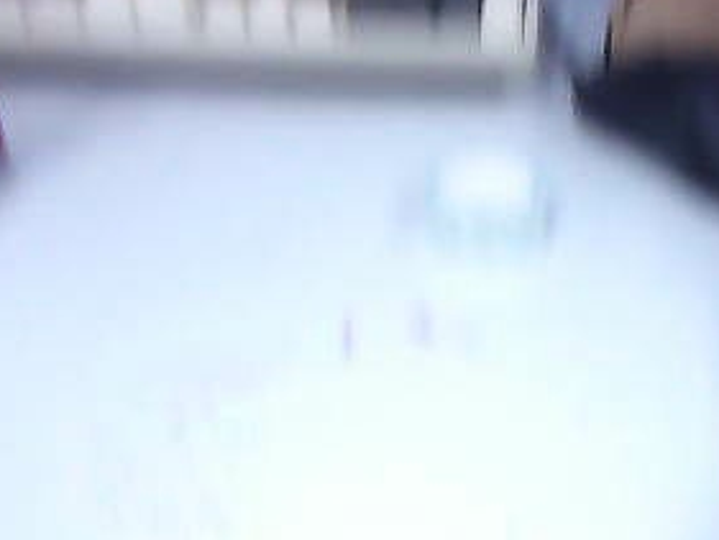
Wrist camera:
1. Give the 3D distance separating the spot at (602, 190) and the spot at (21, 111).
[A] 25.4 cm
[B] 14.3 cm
A
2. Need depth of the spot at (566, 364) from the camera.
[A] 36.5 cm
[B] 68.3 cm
A
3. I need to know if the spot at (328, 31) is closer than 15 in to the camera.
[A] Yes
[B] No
B
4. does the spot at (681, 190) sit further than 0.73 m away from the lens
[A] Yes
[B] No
B
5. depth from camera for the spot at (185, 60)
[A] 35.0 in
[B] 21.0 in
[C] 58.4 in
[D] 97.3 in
B
